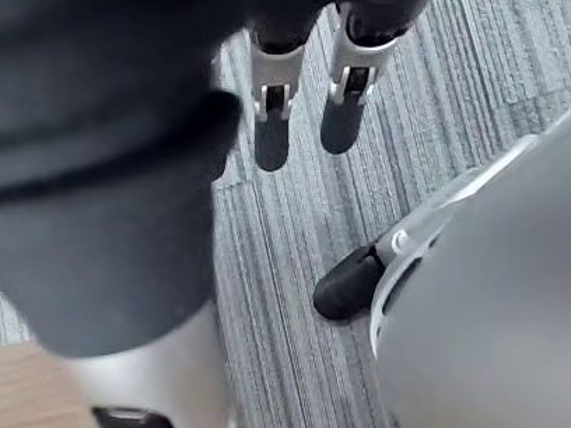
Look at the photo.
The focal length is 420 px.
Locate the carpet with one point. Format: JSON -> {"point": [293, 381]}
